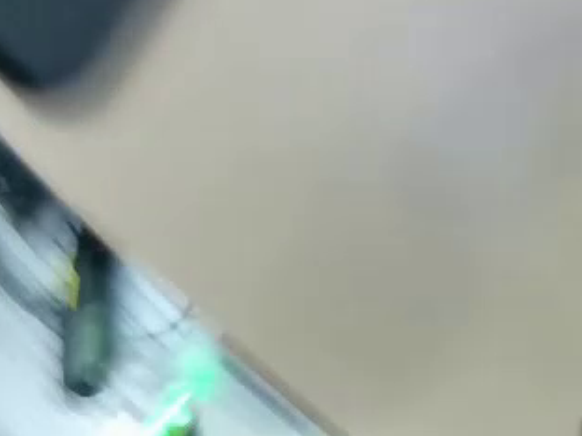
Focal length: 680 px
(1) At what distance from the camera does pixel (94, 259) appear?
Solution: 0.63 m
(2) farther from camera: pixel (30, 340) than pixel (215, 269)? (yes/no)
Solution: Yes
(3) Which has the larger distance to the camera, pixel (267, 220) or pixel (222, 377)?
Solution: Pixel (222, 377)
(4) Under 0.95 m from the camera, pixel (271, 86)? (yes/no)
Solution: Yes
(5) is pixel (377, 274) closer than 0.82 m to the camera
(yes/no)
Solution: Yes
